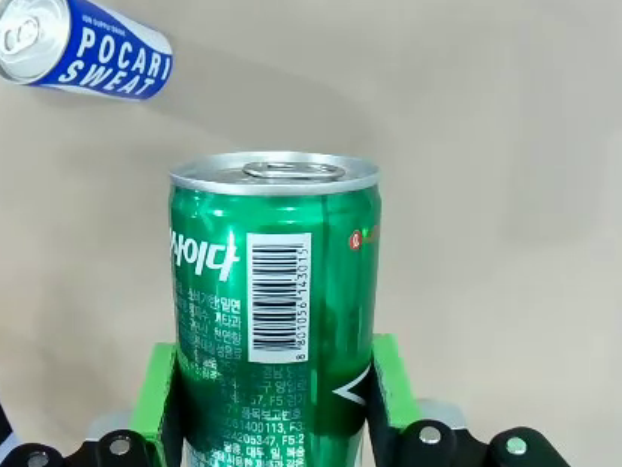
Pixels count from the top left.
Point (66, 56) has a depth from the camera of 22.7cm.
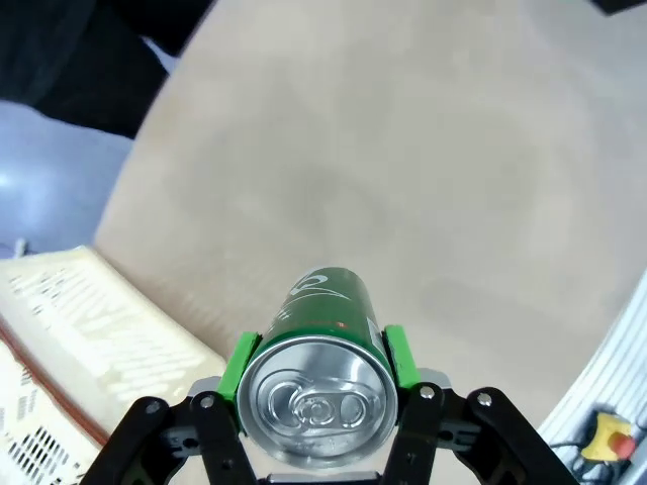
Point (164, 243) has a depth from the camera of 39.6cm.
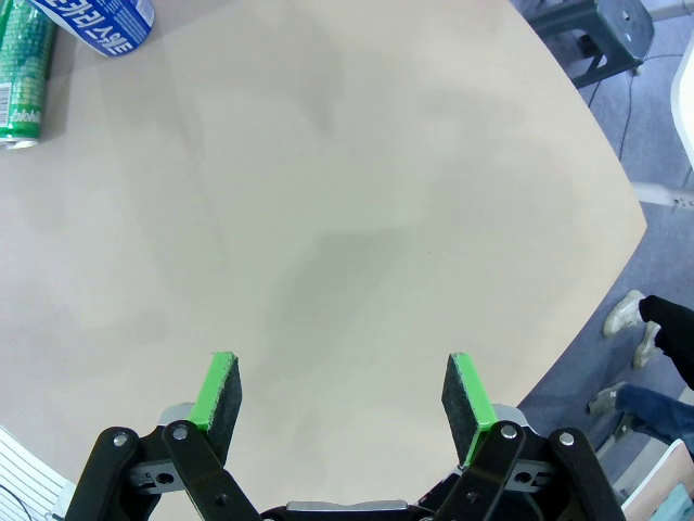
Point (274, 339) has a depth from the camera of 28.4cm.
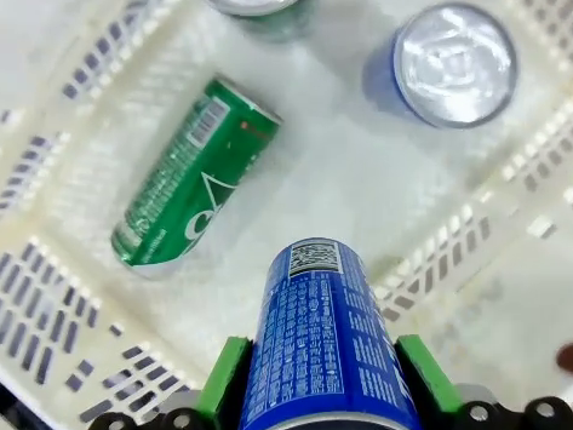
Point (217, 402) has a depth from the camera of 10.6cm.
